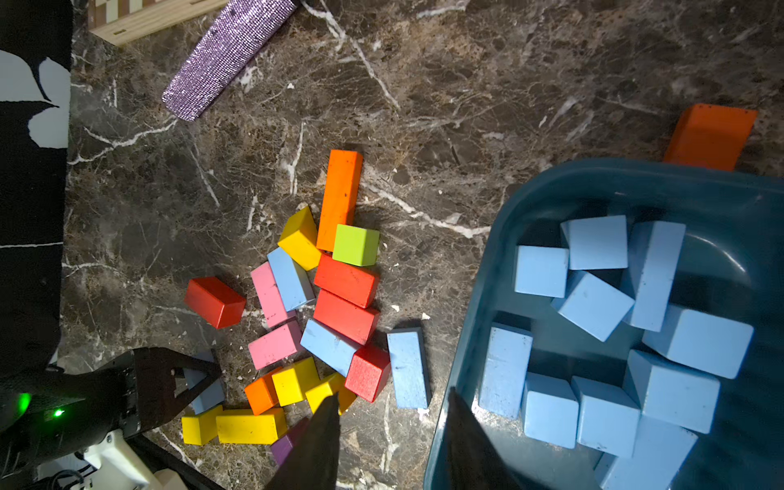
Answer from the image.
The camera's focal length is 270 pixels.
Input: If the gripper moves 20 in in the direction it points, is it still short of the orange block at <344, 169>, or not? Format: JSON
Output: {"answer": false}
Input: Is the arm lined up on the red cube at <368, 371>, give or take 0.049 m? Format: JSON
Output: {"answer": false}
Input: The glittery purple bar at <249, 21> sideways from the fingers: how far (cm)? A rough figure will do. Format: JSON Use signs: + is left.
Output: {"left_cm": 14}
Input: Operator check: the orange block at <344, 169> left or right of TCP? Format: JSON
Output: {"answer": "left"}
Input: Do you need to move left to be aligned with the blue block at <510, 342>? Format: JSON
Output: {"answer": false}
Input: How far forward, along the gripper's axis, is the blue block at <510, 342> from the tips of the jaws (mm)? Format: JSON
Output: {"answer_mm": 92}
